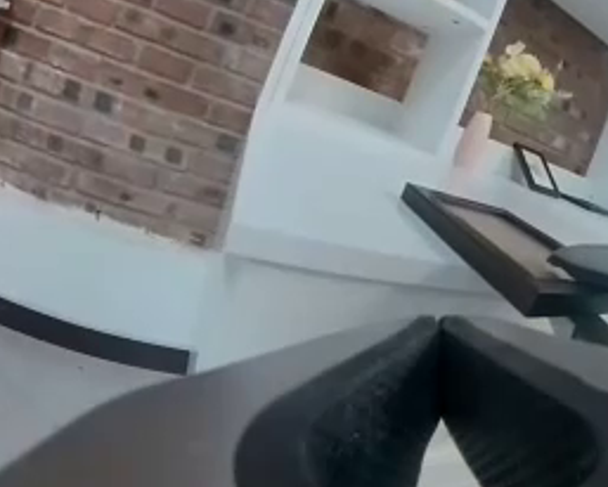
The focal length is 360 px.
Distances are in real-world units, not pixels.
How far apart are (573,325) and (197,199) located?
78.5 cm

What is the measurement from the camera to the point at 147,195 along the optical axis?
814 millimetres

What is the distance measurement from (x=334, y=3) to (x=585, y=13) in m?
0.65

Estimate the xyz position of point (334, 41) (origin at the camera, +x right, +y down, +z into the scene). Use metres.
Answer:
(0.044, -0.422, 0.685)

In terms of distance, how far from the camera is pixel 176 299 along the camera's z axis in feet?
2.87

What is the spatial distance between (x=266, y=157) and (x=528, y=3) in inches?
35.61

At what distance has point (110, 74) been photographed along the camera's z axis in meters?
0.68

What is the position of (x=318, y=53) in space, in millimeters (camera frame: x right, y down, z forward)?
(11, -394, 694)

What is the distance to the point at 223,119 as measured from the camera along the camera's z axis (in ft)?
2.46

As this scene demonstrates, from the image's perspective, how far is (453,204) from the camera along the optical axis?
0.24m

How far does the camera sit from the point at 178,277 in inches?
33.56

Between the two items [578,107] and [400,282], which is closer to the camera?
[400,282]

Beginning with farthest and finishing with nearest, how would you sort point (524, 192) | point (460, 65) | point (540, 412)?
point (524, 192) → point (460, 65) → point (540, 412)

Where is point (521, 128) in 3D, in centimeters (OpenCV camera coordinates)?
(59.8, -30.3, 83.4)

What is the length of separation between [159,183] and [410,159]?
572 mm

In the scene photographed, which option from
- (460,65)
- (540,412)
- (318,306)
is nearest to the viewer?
(540,412)

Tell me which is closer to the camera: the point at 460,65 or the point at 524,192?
the point at 460,65

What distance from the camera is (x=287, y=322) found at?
0.604ft

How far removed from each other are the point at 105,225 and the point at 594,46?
4.684ft

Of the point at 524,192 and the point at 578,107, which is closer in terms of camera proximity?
the point at 524,192

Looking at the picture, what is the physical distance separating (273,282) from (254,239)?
0.02 metres

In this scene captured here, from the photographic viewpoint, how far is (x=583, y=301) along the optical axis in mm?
145

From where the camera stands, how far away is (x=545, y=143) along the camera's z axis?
2.849ft
